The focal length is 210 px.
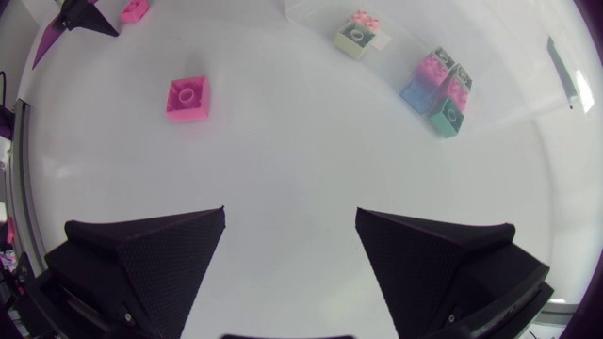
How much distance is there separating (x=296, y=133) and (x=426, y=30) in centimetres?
27.7

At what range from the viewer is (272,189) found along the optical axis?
0.161 m

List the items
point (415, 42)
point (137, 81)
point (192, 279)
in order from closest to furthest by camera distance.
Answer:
point (192, 279), point (137, 81), point (415, 42)

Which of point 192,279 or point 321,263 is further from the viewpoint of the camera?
point 321,263

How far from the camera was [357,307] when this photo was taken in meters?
0.144

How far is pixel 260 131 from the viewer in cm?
17.1

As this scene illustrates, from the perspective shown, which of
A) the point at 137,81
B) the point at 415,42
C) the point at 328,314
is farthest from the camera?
the point at 415,42

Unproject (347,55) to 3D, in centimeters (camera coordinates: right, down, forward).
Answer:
(5.7, -10.9, 20.1)

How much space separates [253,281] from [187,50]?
226mm

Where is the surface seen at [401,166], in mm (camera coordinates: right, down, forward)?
(99, 7, 178)

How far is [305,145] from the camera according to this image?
17.2cm

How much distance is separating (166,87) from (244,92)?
0.080m

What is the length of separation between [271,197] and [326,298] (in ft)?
0.309

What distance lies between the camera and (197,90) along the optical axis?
15.7 cm

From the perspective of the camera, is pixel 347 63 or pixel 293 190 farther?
pixel 347 63

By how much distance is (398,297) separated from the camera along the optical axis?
60 millimetres

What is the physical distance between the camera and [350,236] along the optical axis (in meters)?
0.158

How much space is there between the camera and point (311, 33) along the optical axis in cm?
20.4

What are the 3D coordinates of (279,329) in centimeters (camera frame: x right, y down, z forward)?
(-1.1, 13.9, 13.3)

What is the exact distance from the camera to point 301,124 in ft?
0.577

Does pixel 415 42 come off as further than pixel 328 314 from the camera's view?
Yes

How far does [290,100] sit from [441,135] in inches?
6.54

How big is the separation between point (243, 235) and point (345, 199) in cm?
8.4
